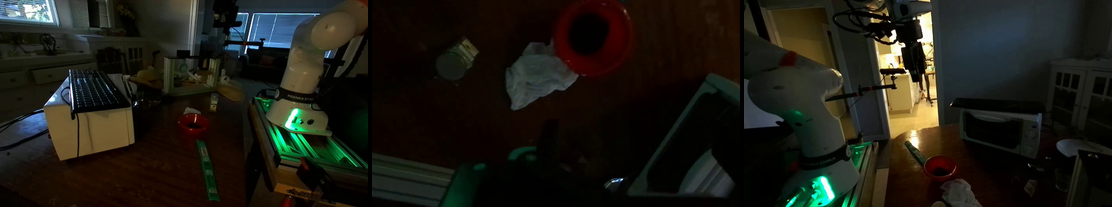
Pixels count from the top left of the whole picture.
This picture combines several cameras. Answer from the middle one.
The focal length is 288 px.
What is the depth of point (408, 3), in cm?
49.2
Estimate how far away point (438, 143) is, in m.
0.614
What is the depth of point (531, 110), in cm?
61.0
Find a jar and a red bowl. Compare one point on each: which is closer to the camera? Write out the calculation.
Jar: pixel (466, 52), depth ≈ 47.5 cm
Red bowl: pixel (617, 41), depth ≈ 55.0 cm
Depths: 47.5 < 55.0
Answer: jar
